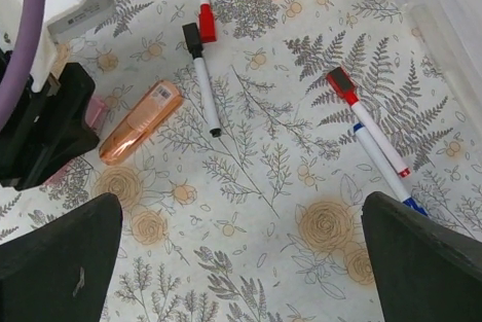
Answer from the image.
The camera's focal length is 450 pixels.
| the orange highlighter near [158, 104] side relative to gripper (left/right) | left |
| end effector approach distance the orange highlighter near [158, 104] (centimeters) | 18 |
